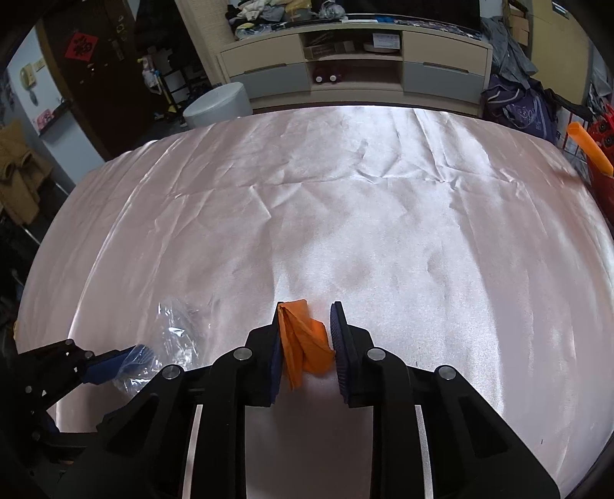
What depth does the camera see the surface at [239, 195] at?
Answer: 0.203 m
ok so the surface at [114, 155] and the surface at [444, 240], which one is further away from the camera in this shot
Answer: The surface at [114, 155]
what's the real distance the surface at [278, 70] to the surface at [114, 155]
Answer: 1.466 m
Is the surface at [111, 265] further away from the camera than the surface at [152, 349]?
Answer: Yep
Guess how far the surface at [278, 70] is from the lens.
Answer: 1.006 m
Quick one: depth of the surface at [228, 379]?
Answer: 0.064 m
